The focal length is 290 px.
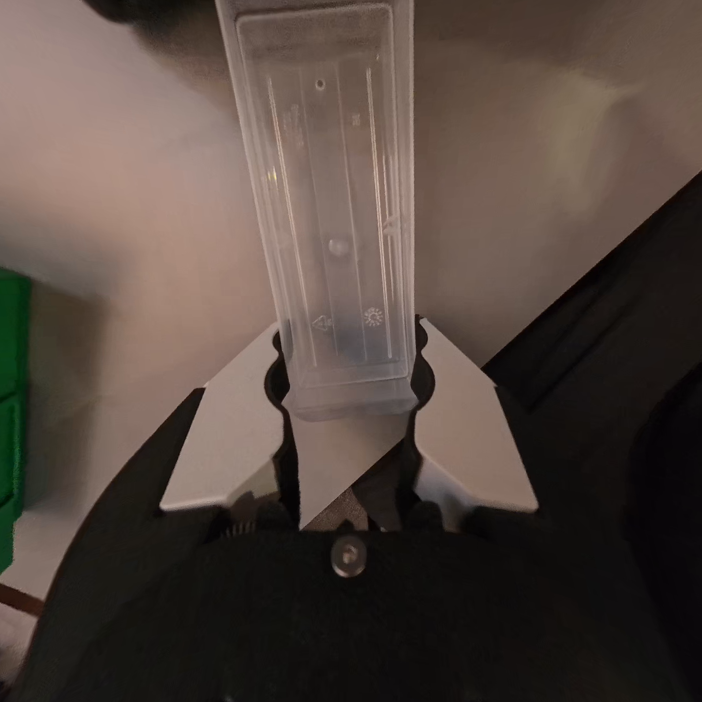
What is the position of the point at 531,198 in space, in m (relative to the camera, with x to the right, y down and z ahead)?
(0.095, -0.081, 0.156)

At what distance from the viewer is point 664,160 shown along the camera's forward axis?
15.0 cm

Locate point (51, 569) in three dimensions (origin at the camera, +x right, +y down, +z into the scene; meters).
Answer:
(-0.245, 0.178, 0.241)

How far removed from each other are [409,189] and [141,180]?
135mm

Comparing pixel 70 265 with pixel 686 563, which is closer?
pixel 70 265

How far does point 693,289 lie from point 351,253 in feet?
0.693

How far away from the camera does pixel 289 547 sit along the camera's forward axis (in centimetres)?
5.0

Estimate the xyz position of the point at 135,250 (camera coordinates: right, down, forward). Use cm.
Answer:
(-11.7, -5.5, 16.0)

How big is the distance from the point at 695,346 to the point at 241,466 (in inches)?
10.85

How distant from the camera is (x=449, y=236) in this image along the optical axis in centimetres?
16.1

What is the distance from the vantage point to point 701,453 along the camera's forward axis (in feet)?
0.603

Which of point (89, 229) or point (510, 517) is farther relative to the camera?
point (89, 229)

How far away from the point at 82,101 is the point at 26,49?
26mm

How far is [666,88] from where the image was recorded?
14.0 centimetres

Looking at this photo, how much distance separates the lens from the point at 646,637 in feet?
0.144

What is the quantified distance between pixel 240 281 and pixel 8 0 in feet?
0.470

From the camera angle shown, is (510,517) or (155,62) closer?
(510,517)

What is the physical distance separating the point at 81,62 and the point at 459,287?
0.210 metres

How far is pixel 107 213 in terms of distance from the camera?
153mm

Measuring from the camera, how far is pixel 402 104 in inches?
4.43

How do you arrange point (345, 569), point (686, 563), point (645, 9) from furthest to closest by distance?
point (686, 563), point (645, 9), point (345, 569)

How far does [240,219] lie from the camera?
156mm

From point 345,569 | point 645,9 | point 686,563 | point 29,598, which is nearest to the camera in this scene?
point 345,569
